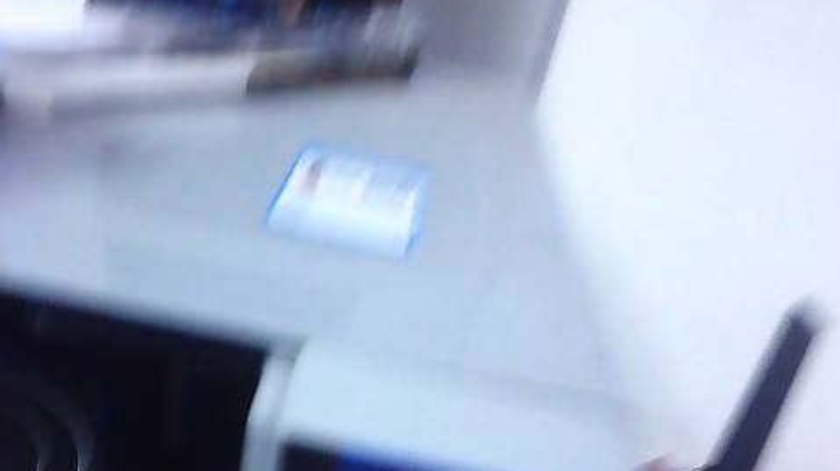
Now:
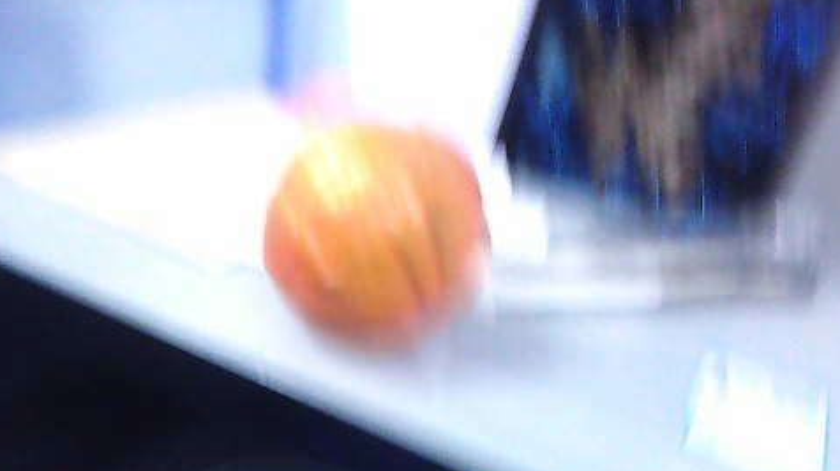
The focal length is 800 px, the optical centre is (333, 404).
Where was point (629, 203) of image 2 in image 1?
[237, 18]
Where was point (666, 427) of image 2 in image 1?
[253, 215]
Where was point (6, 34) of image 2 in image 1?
out of view
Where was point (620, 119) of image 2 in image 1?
out of view
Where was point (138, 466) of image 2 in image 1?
out of view
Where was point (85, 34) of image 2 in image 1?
out of view
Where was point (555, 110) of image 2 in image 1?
out of view
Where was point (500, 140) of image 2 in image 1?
out of view
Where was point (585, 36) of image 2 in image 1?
out of view
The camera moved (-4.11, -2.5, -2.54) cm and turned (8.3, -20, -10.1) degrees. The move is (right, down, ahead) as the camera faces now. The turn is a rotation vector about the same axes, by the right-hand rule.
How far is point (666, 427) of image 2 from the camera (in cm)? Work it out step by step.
In image 1: (253, 215)
Lens distortion: small
Corrected for the turn = (253, 215) rotated by (-8.3, 20, 10.1) degrees = (559, 344)
Disparity in x = 559 − 666 = -107 px
Pixels from centre = 559 − 333 = 226 px
Depth = (focal length × move right − pixels from centre × move ahead) ÷ disparity = (800 × (-4.11) − 226 × (-2.54)) ÷ (-107) = (-3288 − (-574.04)) ÷ (-107) = -2713.96 ÷ (-107) = 25.4 cm
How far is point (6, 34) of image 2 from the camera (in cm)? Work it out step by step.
In image 1: out of view, so can't triangulate
Estimated depth ≈ 57.3 cm
